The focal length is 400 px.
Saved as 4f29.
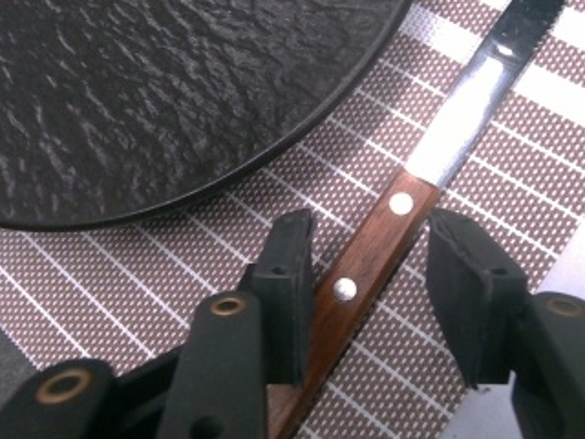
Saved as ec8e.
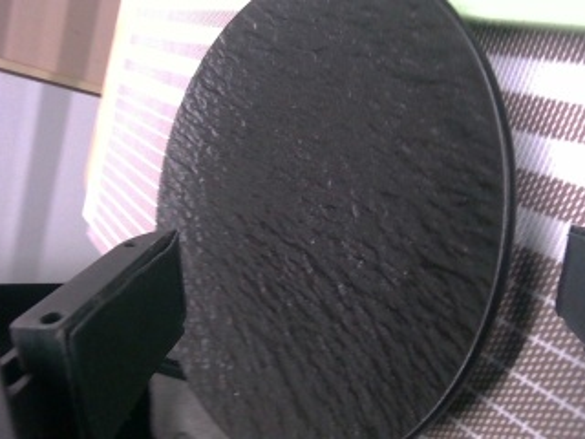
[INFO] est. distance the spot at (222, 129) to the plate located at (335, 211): 93 mm
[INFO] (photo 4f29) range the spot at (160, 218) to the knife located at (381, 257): 71 mm
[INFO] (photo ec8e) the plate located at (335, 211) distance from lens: 164 mm
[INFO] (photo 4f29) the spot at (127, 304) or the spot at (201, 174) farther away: the spot at (127, 304)
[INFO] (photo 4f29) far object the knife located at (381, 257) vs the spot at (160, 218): the spot at (160, 218)
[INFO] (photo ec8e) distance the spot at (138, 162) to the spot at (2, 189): 1144 mm
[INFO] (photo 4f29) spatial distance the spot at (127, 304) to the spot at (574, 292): 130 mm
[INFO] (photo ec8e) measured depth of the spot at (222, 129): 222 mm
